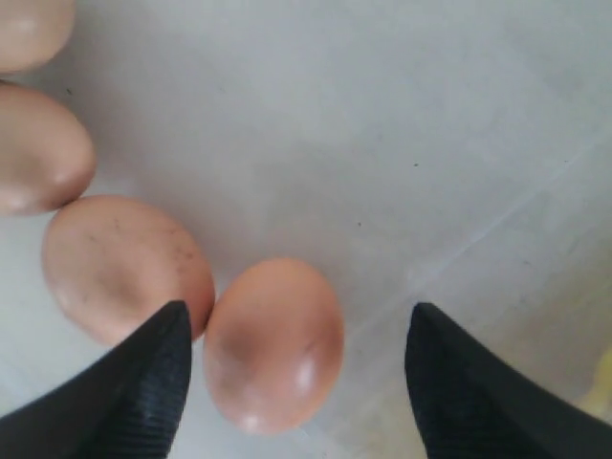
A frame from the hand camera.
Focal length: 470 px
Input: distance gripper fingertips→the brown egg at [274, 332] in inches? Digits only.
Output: 0.4
